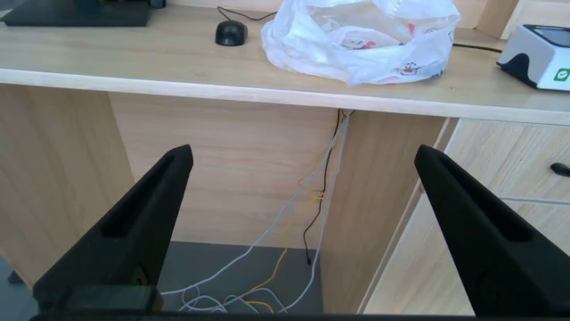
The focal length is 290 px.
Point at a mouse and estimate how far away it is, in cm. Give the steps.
Pixel: (232, 29)
Edge pixels: (215, 33), (247, 33)
Size in pixels = 247 - 215 = 32 px
Real size: about 5.4 cm
Depth = focal length * real size / size in pixels = 290 * 5.4 / 32 = 48.9 cm
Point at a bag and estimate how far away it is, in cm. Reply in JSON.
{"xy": [357, 41], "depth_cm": 49.3}
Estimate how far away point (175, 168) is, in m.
0.11
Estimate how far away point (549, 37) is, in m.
0.42
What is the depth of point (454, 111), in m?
0.37
